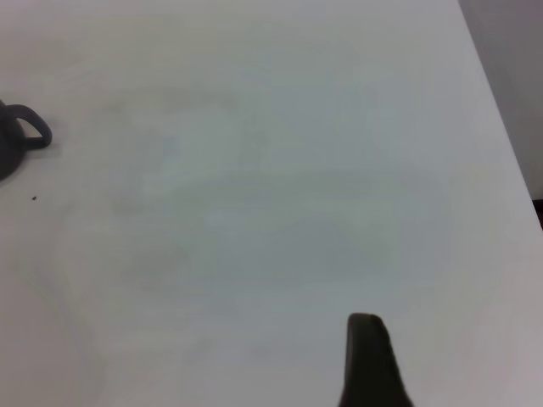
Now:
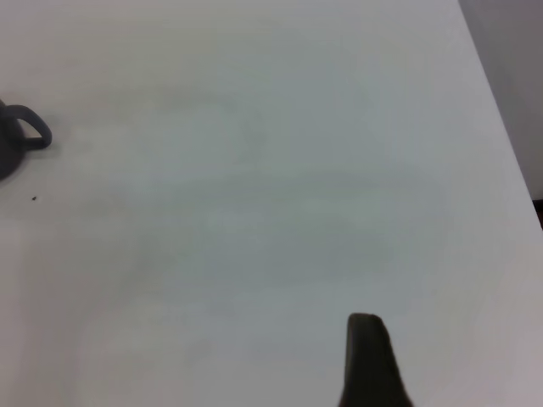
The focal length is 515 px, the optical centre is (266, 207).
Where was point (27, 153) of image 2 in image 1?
[27, 152]
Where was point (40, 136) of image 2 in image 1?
[40, 135]
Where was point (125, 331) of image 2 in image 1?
[124, 330]
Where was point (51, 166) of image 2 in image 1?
[51, 166]
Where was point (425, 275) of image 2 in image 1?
[425, 275]
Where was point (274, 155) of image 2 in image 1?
[274, 155]
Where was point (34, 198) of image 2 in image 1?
[34, 198]
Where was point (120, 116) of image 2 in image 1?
[120, 116]
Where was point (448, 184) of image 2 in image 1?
[448, 184]
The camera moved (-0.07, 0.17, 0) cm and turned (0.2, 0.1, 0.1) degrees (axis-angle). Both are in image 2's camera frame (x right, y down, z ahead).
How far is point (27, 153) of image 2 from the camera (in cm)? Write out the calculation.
Match in image 1: (27, 152)
Lens distortion: small
With the camera's turn undone = (27, 152) rotated by (-0.2, -0.1, -0.1) degrees = (26, 154)
Parallax in x = 26 - 27 = -1 px, too small to triangulate
Estimated depth ≈ 57.6 cm
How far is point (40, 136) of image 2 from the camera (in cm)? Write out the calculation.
Match in image 1: (40, 135)
Lens distortion: small
With the camera's turn undone = (40, 135) rotated by (-0.2, -0.1, -0.1) degrees = (39, 137)
Parallax in x = 39 - 40 = -1 px, too small to triangulate
Estimated depth ≈ 58.4 cm
